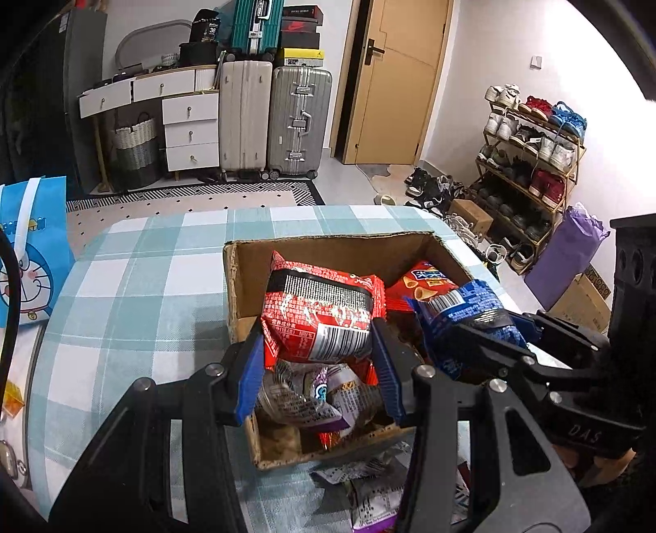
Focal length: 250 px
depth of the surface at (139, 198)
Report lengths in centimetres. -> 126.9 cm
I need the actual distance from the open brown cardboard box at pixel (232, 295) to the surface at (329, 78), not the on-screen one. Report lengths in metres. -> 1.518 m
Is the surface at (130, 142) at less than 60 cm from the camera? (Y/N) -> N
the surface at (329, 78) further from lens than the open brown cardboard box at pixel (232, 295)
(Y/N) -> Y
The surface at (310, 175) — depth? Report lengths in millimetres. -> 1632 mm
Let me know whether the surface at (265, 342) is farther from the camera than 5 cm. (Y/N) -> Y
